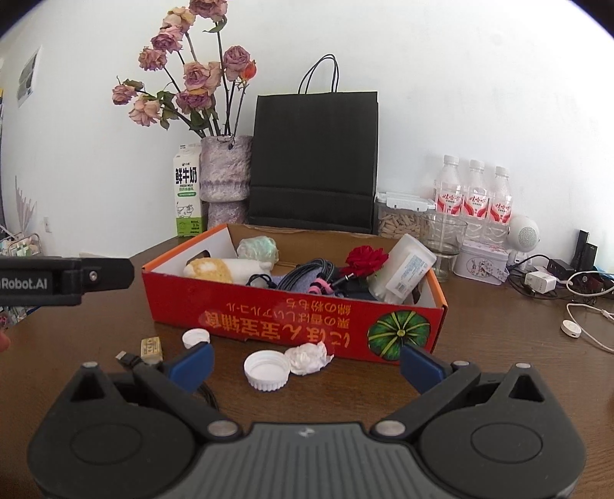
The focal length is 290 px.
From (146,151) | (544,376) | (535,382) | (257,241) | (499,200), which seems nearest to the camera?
(535,382)

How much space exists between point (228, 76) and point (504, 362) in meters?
0.633

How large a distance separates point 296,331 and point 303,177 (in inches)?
14.15

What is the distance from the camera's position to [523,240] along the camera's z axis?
0.482 meters

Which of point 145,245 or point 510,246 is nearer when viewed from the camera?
point 510,246

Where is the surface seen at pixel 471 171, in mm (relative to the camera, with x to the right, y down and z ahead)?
(345, -225, 504)

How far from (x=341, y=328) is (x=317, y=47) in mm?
630

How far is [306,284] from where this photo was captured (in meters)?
0.368

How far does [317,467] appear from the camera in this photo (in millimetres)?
44

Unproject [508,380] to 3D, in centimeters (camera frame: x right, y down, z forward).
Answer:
(6.3, 3.2, 6.9)

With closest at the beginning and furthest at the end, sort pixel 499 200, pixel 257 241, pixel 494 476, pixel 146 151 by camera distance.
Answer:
1. pixel 494 476
2. pixel 257 241
3. pixel 499 200
4. pixel 146 151

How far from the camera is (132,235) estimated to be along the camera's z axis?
2.839 feet

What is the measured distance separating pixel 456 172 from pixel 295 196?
1.111ft

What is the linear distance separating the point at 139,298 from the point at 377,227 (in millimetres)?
440

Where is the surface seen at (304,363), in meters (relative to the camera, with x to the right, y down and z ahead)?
(-0.004, 0.078, 0.252)

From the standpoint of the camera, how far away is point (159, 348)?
10.12 inches

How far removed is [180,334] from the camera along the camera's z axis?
0.994 ft

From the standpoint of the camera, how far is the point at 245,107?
23.75 inches

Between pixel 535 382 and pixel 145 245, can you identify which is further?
pixel 145 245

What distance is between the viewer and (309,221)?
562 millimetres

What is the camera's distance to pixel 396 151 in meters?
0.561

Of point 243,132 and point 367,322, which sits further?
point 243,132

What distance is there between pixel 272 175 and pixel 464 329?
0.448 m
